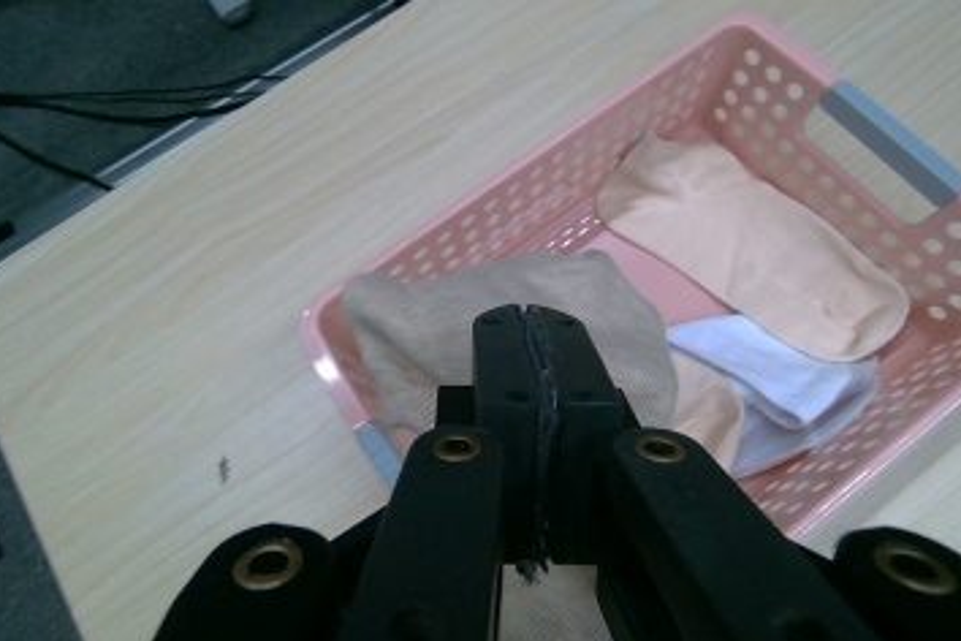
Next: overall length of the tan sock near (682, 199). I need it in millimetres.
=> 179
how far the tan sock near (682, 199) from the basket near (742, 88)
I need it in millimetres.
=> 70
